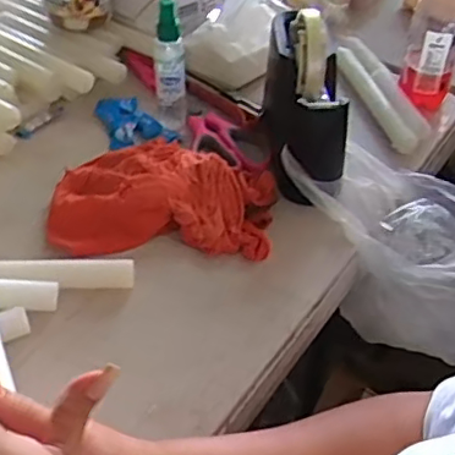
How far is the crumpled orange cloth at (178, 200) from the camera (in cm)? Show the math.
Opposite edges: (51, 196), (275, 202)
True span ≈ 19.7 cm
Span in the image = √((275 − 51)² + (202 − 196)²) = 224 px
Focal length ≈ 680 px
Depth = focal length × true span ÷ span in the image = 680 × 19.7 ÷ 224 = 59.8 cm
